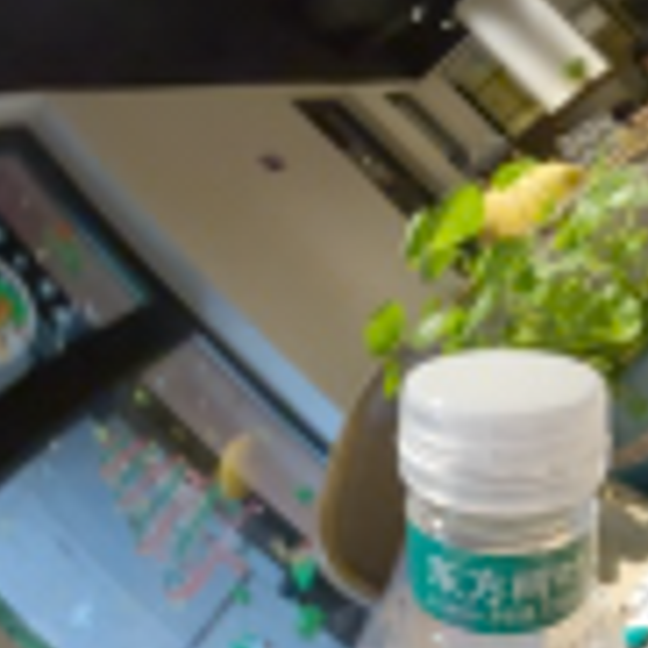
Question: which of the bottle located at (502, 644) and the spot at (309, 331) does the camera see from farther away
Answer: spot at (309, 331)

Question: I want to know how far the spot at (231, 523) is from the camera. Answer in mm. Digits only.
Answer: 1449

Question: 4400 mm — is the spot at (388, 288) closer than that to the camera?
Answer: Yes

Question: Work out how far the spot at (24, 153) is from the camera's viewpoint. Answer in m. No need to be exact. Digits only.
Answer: 1.83

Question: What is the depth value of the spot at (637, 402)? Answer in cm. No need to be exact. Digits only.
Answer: 40

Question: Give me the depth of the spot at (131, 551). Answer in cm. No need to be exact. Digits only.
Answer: 120

